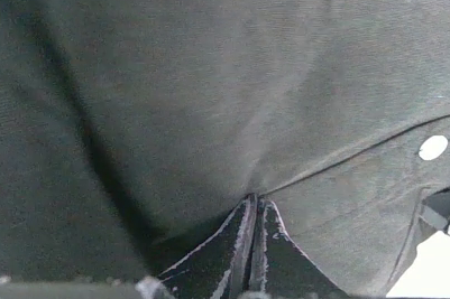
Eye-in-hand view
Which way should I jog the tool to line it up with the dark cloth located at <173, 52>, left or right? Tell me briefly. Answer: I'd say left.
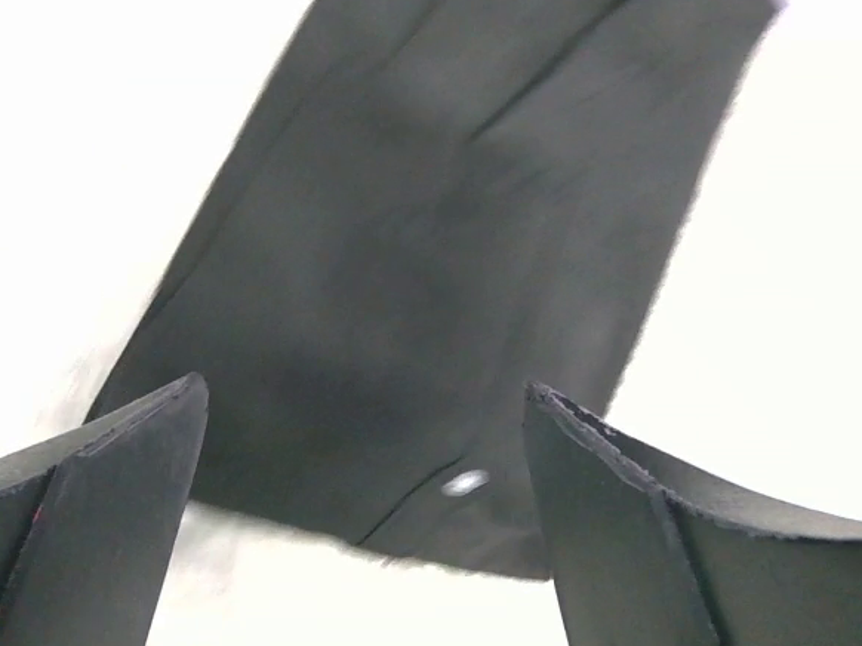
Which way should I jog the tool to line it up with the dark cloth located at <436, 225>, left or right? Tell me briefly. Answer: I'd say right.
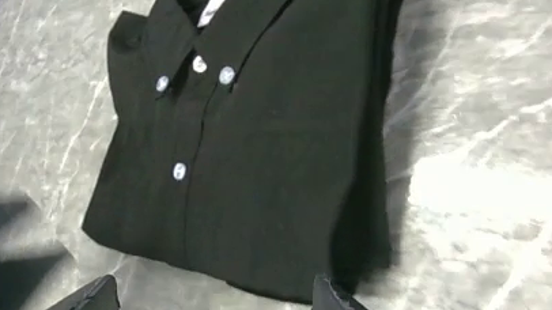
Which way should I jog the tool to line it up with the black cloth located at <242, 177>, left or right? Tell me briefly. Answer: I'd say right.
